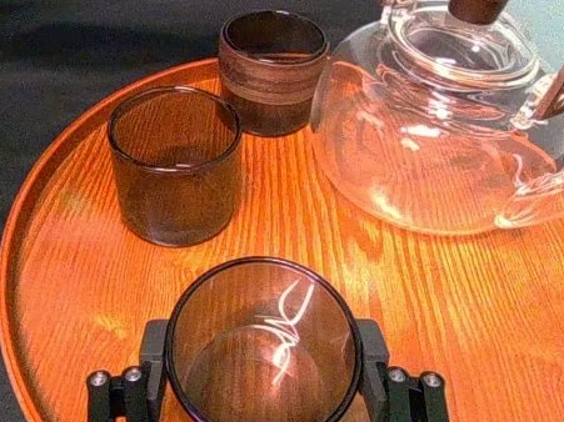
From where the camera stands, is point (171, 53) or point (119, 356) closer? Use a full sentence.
Of point (171, 53) and point (119, 356), the camera is closer to point (119, 356).
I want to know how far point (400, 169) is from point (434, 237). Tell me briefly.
The distance separating point (400, 169) and point (434, 237) is roughly 2.1 inches.
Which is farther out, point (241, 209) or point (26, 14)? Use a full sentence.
When point (241, 209) and point (26, 14) are compared by camera distance, the farther is point (26, 14).
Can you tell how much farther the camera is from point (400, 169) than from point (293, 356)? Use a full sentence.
The depth of point (400, 169) minus the depth of point (293, 356) comes out to 2.2 inches.
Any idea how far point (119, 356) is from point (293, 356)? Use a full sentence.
Measured in 3D, the distance from point (119, 356) to point (293, 356) is 3.1 inches.
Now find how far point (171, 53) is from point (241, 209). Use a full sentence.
The segment joining point (241, 209) and point (171, 53) has a length of 7.3 inches.
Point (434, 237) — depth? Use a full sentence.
From the viewpoint of this photo, point (434, 237) is 11.4 inches away.
